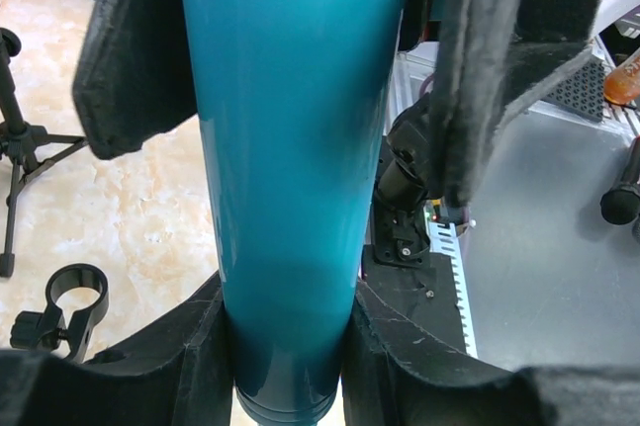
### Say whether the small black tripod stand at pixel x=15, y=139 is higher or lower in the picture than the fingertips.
higher

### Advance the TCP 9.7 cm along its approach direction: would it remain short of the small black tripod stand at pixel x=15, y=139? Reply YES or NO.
YES

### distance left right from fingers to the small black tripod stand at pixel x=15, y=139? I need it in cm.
24 cm left

